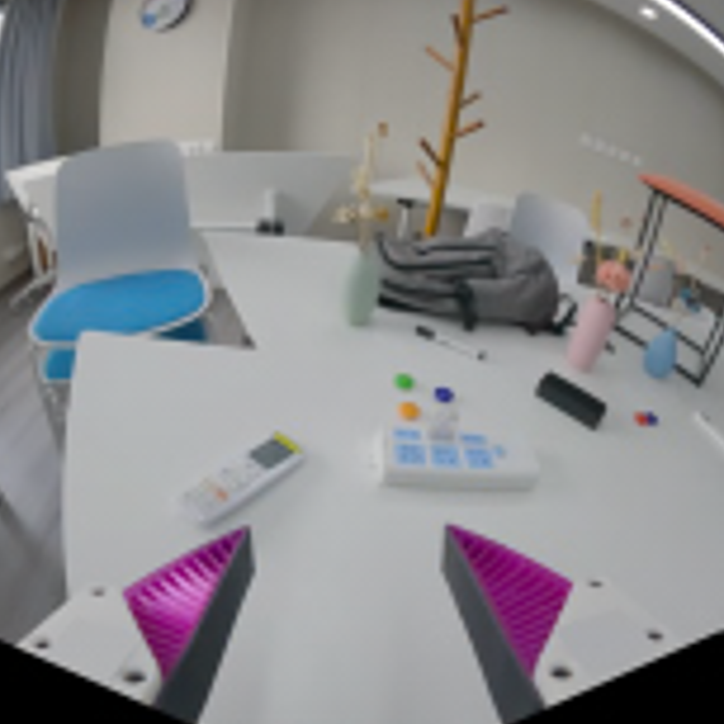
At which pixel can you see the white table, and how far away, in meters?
[295, 537], 0.403 meters

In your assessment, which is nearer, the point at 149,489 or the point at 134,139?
the point at 149,489

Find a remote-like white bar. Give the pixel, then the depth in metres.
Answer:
[248, 470], 0.443 metres

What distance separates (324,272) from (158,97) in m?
2.128

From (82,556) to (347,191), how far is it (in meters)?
2.782

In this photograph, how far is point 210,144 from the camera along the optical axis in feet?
5.892

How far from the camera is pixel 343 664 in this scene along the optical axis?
29.2 centimetres

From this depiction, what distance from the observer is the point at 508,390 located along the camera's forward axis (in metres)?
0.699

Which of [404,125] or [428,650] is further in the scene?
[404,125]

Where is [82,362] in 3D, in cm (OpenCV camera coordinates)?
(-47.8, -0.4, 59.3)

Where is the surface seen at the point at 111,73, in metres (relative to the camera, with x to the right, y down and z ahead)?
(-1.655, -1.971, 1.832)

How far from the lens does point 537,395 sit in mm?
690

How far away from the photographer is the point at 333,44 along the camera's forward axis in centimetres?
214.1

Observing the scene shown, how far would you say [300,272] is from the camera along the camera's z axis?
3.345 ft

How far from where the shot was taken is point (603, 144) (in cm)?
237.0

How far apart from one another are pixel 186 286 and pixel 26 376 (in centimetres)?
151.1

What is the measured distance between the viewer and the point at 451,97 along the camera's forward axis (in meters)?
1.134

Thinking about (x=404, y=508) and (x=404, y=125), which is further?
(x=404, y=125)

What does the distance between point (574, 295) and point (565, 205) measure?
0.723m
